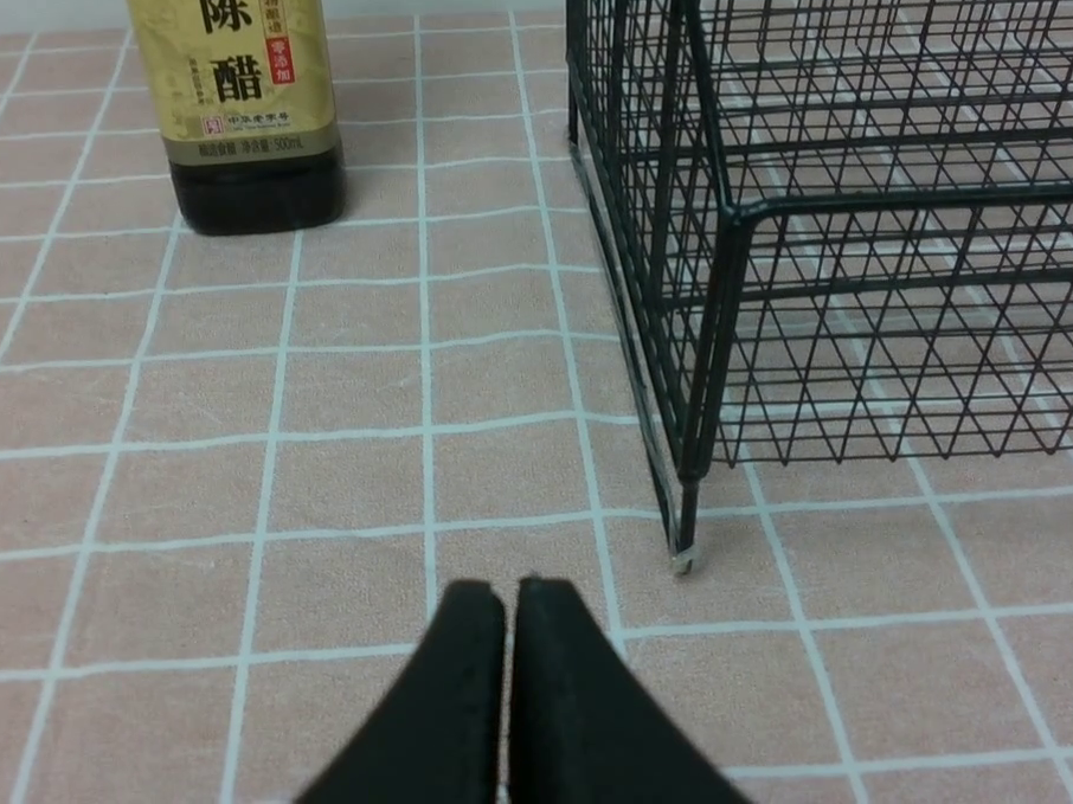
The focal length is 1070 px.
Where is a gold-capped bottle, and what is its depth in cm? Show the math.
Pixel: (226, 12)
Endpoints: (151, 98), (330, 73)
Apparent span = sqrt((330 - 151)^2 + (98 - 73)^2) = 181 px
Real span ≈ 5.9 cm
Depth = focal length * real span / apparent span = 1070 * 5.9 / 181 = 34.9 cm
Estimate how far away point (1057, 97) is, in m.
0.45
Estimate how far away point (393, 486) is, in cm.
29.1
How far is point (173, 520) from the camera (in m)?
0.28
